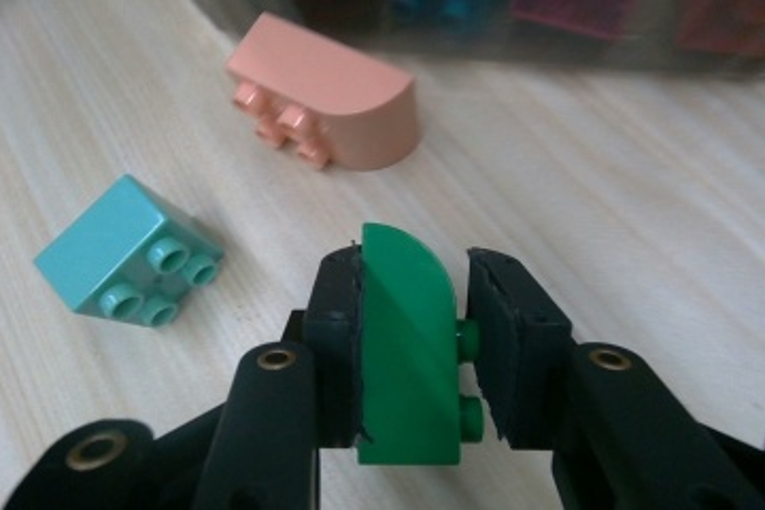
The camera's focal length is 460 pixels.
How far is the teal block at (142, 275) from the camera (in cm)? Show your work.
Real size: about 3.5 cm
Edges: (83, 216), (177, 310)
Size in pixels = sqrt((177 - 83)^2 + (310 - 216)^2) = 133 px
Depth = focal length * real size / size in pixels = 460 * 3.5 / 133 = 12.1 cm
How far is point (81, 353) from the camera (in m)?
0.139
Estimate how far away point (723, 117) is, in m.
0.132
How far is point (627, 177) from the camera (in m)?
0.131
